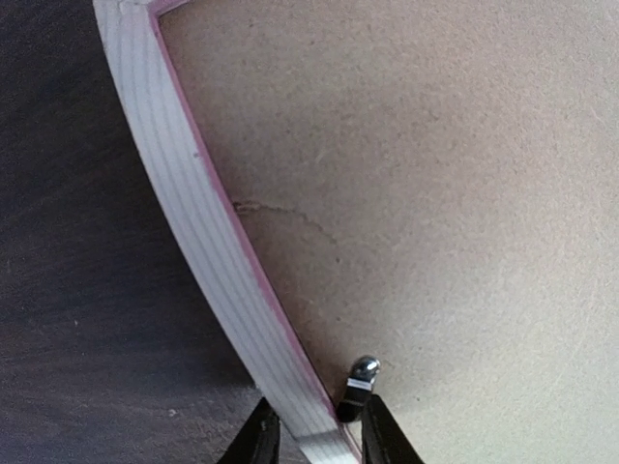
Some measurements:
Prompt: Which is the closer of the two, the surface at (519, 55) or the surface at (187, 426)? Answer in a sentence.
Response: In the comparison between the surface at (519, 55) and the surface at (187, 426), the closer to the camera is the surface at (519, 55).

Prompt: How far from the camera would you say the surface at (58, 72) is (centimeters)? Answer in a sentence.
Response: The distance from the camera to the surface at (58, 72) comes out to 7.4 centimetres.

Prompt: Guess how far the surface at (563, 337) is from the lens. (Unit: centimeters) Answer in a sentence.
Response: From where the picture was taken, the surface at (563, 337) is about 9.5 centimetres away.

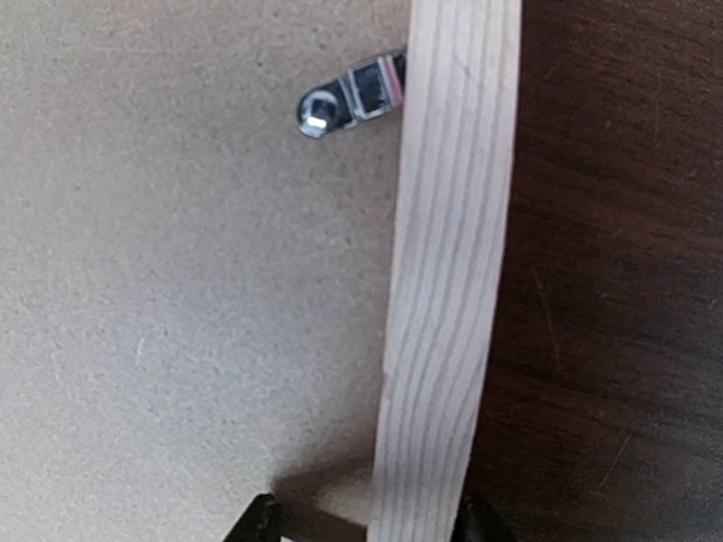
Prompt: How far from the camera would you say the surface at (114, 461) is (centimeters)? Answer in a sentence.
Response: The distance from the camera to the surface at (114, 461) comes out to 11.6 centimetres.

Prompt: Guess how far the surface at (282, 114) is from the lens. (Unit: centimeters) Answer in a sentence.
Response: From where the picture was taken, the surface at (282, 114) is about 8.3 centimetres away.

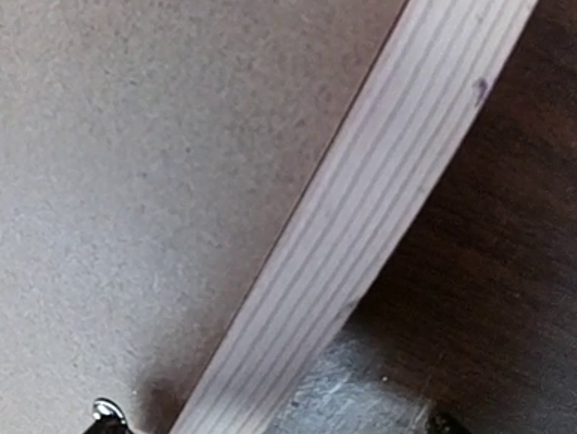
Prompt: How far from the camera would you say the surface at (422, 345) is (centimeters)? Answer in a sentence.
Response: The distance from the camera to the surface at (422, 345) comes out to 9.1 centimetres.

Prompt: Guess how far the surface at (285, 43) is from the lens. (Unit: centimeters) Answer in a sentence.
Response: From where the picture was taken, the surface at (285, 43) is about 7.2 centimetres away.

